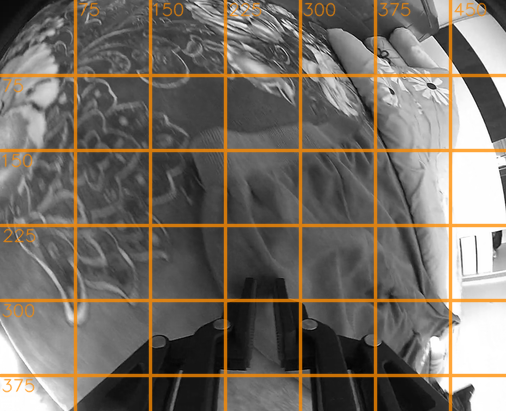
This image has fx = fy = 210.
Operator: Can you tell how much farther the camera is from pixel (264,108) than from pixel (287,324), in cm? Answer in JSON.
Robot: {"value_cm": 14.4}
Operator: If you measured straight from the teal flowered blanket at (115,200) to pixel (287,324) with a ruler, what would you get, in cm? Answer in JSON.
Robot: {"value_cm": 12.6}
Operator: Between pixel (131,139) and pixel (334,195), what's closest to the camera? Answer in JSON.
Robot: {"value": "pixel (131,139)"}
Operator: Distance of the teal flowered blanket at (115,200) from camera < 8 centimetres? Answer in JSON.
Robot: {"value": false}
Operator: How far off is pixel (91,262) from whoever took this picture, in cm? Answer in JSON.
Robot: {"value_cm": 9.8}
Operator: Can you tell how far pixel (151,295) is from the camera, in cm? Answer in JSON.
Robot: {"value_cm": 11.4}
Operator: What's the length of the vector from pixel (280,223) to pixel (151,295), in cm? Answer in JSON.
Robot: {"value_cm": 9.9}
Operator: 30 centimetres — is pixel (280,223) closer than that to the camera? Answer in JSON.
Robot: {"value": true}
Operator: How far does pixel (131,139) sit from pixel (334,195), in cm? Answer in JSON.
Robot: {"value_cm": 19.4}
